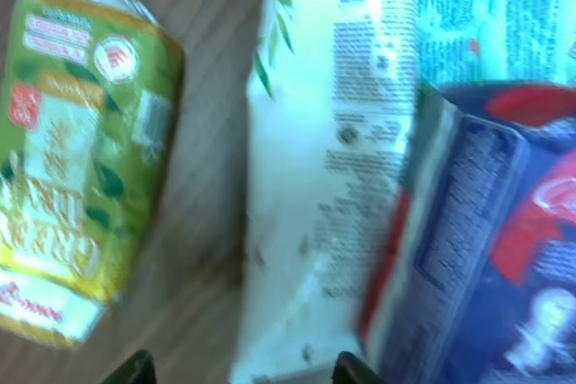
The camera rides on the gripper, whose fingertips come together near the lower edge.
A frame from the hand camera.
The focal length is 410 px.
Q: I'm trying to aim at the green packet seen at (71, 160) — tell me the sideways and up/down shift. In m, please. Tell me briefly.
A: Shift it 0.066 metres left and 0.027 metres up.
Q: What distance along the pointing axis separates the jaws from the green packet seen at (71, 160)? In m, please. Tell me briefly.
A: About 0.081 metres along the axis.
